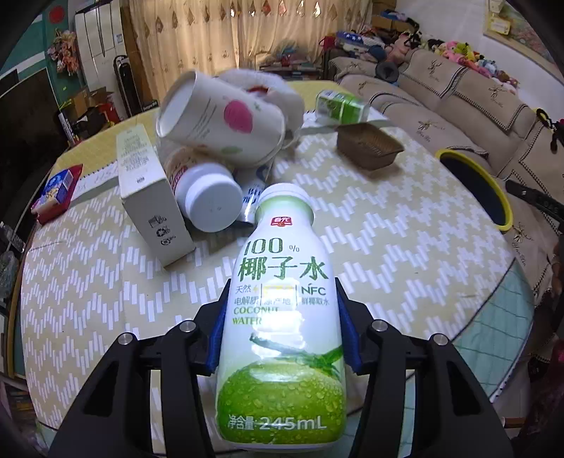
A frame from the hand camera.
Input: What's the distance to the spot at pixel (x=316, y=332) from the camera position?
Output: about 7.2 cm
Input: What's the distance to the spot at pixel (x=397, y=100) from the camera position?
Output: about 113.4 cm
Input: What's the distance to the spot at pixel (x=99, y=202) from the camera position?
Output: about 19.2 cm
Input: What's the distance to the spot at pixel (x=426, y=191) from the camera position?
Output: about 20.6 cm
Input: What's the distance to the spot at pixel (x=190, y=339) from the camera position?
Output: about 6.9 cm
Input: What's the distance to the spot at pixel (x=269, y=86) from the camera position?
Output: about 18.3 cm
